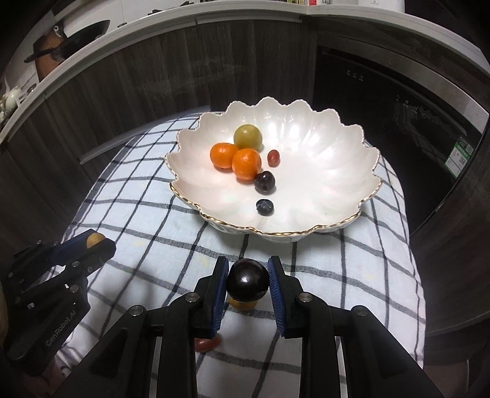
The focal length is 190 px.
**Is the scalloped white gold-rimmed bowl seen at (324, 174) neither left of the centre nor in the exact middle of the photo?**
yes

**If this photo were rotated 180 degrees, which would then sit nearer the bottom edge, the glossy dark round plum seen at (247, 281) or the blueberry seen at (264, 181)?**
the blueberry

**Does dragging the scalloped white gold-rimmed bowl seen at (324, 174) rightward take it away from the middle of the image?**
yes

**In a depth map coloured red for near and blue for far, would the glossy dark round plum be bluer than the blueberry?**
no

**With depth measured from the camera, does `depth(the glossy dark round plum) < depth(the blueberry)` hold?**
yes

